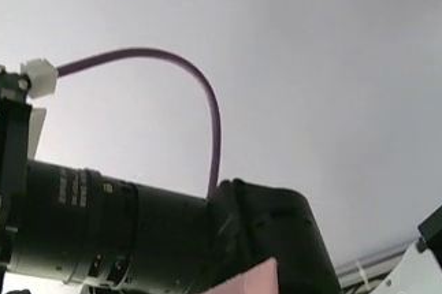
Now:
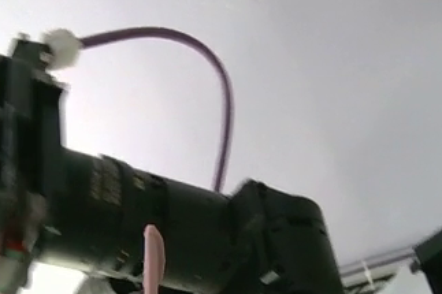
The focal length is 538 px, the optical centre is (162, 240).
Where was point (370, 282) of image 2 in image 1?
[365, 281]
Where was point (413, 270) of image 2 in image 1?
[420, 248]
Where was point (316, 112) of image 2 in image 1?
[303, 109]
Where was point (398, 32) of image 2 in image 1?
[380, 23]
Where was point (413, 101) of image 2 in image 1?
[399, 94]
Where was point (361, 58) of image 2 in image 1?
[345, 51]
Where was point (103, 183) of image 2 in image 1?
moved
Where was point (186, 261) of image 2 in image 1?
moved
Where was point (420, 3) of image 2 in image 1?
out of view
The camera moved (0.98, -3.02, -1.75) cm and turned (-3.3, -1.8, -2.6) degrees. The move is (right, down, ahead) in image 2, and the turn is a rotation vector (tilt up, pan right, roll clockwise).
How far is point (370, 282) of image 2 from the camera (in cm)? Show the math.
Match in image 1: (365, 281)
Lens distortion: small
With the camera's turn undone = (365, 281) rotated by (3.3, 1.8, 2.6) degrees = (382, 260)
Parallax in y = 260 - 282 = -22 px
Pixels from centre = 260 - 240 = 20 px
Depth = (focal length · move down - pixels from centre · move ahead) / parallax = (538 · (-3.02) - 20 · (-1.75)) / (-22) = (-1624.76 - (-35)) / (-22) = -1589.76 / (-22) = 72.3 cm
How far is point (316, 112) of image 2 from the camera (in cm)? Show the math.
Match in image 1: (303, 109)
Lens distortion: small
With the camera's turn undone = (303, 109) rotated by (3.3, 1.8, 2.6) degrees = (330, 81)
Parallax in y = 81 - 112 = -31 px
Pixels from centre = 81 - 240 = -159 px
Depth = (focal length · move down - pixels from centre · move ahead) / parallax = (538 · (-3.02) - (-159) · (-1.75)) / (-31) = (-1624.76 - 278.25) / (-31) = -1903.01 / (-31) = 61.4 cm
